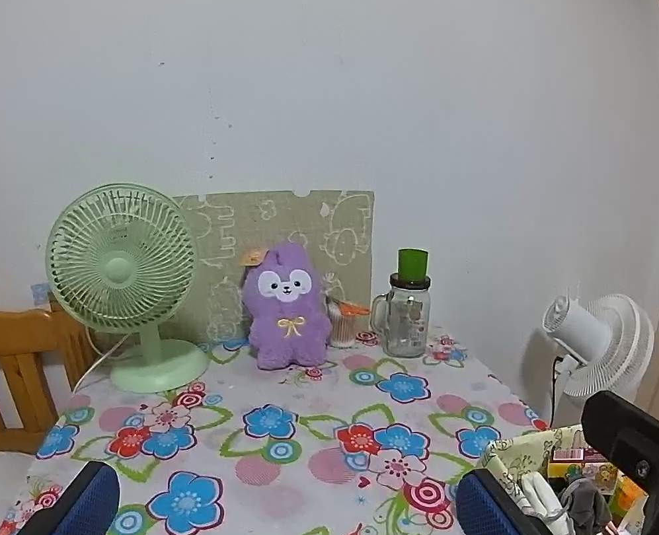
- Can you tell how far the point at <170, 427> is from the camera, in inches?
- ~19.2 in
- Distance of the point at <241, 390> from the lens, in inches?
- ~23.4 in
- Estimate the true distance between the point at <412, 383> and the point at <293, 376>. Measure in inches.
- ~7.6 in
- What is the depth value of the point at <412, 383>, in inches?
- ~24.6 in
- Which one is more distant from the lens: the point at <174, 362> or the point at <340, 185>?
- the point at <340, 185>
